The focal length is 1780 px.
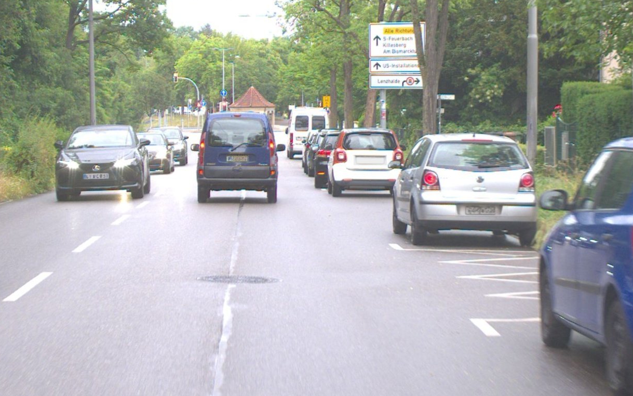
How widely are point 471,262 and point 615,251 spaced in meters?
9.87

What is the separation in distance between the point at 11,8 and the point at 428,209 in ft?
152

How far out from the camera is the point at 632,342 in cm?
1005

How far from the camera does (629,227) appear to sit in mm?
10185

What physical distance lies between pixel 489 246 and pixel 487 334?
9.58 metres

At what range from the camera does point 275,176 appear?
34.9 meters

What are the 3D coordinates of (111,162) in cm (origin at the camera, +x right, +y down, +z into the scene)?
(-442, -76, 3825)

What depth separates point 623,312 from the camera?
10335 mm

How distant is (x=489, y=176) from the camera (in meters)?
22.7

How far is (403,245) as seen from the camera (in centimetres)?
2308

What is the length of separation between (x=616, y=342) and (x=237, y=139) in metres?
24.6

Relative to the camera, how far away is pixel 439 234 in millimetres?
23031

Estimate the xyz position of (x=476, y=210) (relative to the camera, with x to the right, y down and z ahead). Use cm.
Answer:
(204, 16, 2265)

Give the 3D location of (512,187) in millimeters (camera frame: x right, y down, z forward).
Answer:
(2502, -133, 22817)

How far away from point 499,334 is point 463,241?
34.2 ft

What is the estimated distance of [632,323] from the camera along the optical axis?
1004 cm

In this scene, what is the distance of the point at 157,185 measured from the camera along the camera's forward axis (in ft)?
127
